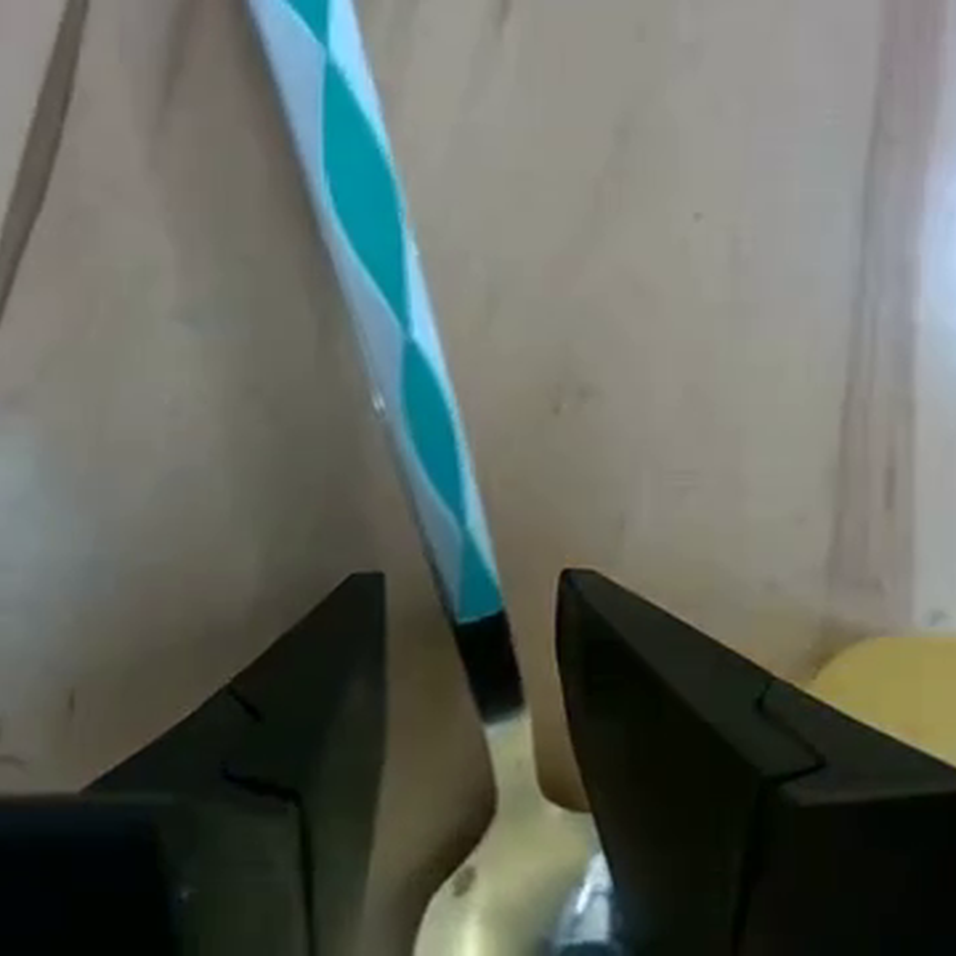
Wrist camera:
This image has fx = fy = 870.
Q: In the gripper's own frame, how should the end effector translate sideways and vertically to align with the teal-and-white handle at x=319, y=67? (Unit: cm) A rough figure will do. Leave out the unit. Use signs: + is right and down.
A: [-2, -6]
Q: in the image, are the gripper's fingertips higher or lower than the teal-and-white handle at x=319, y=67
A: lower
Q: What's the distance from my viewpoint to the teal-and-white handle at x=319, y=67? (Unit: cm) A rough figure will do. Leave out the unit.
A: 10
